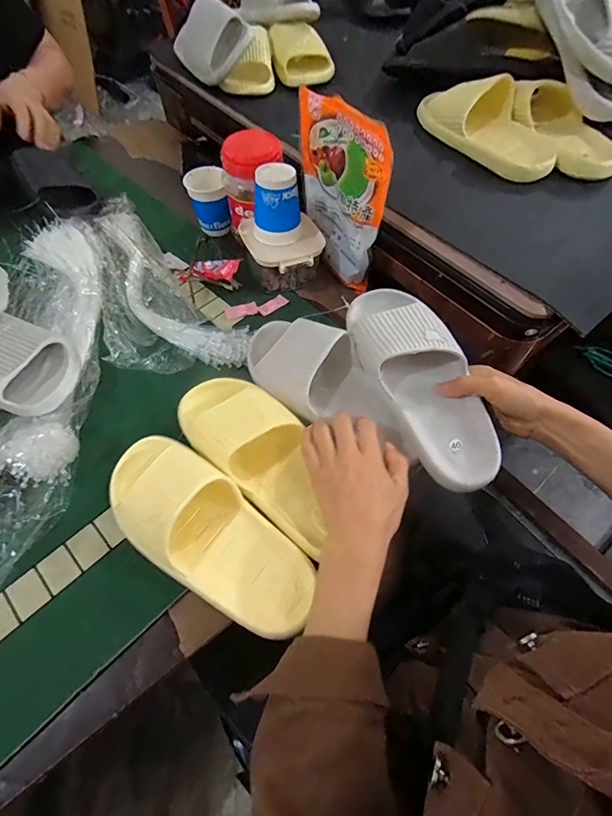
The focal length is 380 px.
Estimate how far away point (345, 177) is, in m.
0.499
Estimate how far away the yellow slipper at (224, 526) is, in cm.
36.4
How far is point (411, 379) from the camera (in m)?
0.391
